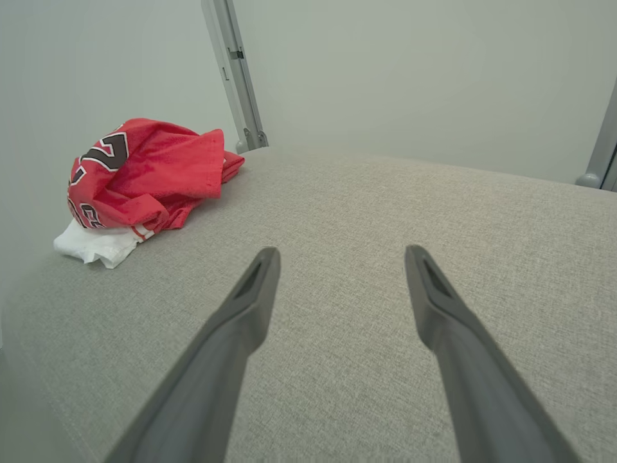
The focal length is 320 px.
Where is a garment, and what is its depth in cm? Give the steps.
Pixel: (155, 168)
Edges: (56, 250), (200, 135)
Apparent size = √((200 − 56)² + (250 − 135)²) = 184 px
Actual size ≈ 22.4 cm
Distance = focal length × actual size / apparent size = 320 × 22.4 / 184 = 39.0 cm
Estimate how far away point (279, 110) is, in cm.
103.2
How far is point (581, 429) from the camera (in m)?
0.16
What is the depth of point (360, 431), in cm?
18.0
